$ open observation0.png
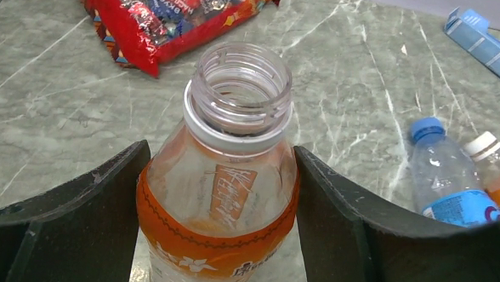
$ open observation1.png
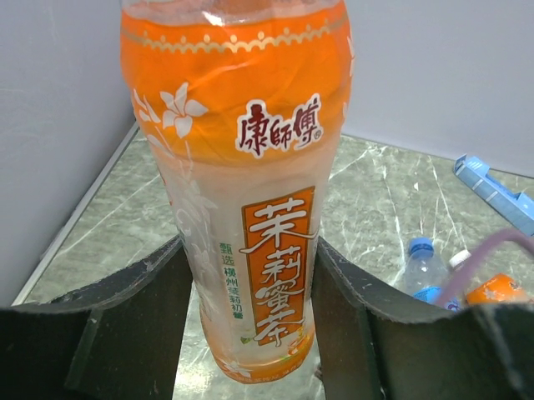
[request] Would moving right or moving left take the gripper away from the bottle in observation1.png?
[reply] left
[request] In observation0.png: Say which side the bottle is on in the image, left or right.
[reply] right
